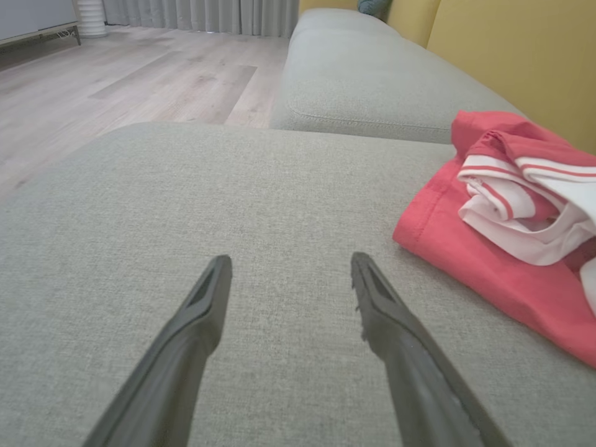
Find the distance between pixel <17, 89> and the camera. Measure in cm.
149.8 centimeters.

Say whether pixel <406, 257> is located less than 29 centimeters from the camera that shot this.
Yes.

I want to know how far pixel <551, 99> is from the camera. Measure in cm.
65.4 centimeters.

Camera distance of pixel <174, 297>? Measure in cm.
18.1 centimeters.

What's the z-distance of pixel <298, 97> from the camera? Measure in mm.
623 millimeters.

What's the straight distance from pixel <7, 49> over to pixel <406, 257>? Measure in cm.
316.0 centimeters.

